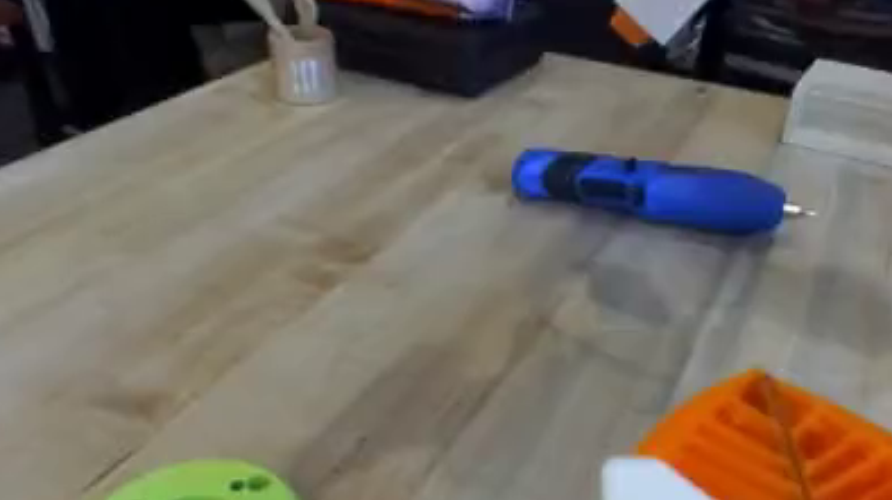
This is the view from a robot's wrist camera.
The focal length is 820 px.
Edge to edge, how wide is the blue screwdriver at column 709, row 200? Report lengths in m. 0.043 metres
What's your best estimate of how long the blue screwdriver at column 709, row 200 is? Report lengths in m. 0.232 metres
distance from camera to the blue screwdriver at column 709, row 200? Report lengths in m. 0.597 metres
